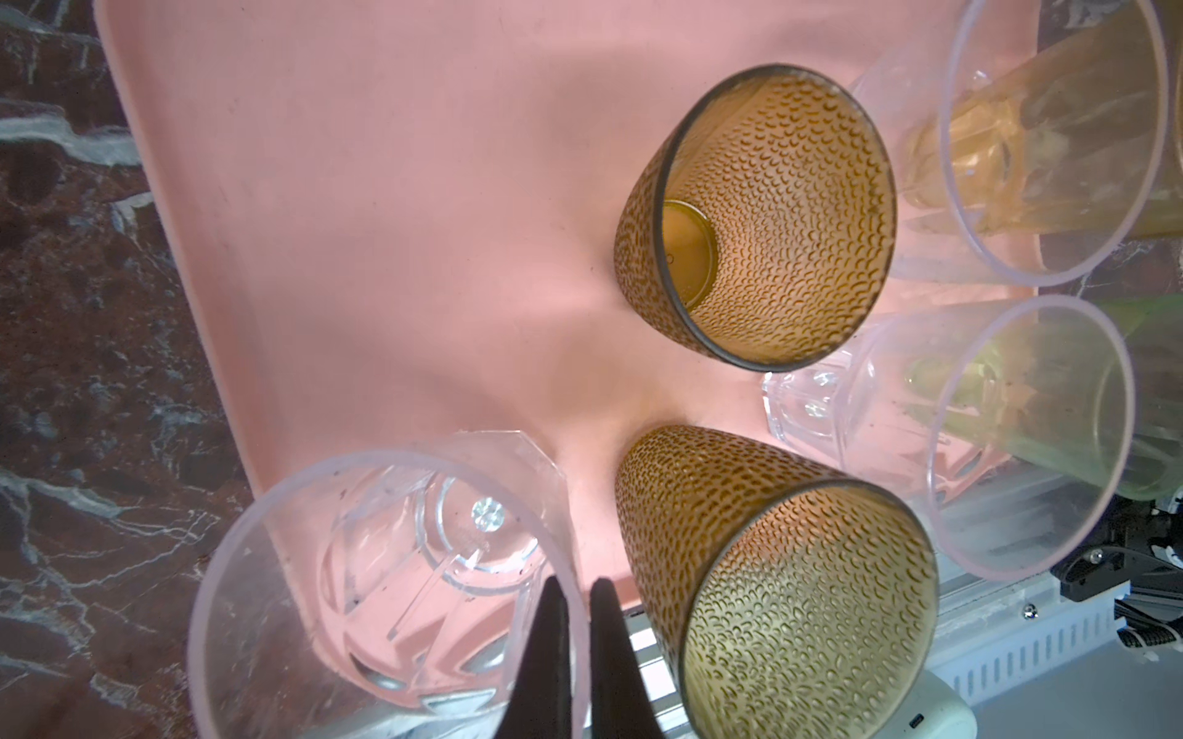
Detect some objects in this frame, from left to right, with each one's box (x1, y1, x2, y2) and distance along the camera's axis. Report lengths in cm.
1. pink tray: [96, 0, 924, 600], 16.1 cm
2. amber textured cup: [614, 65, 896, 371], 16.7 cm
3. amber textured cup: [616, 426, 938, 739], 12.5 cm

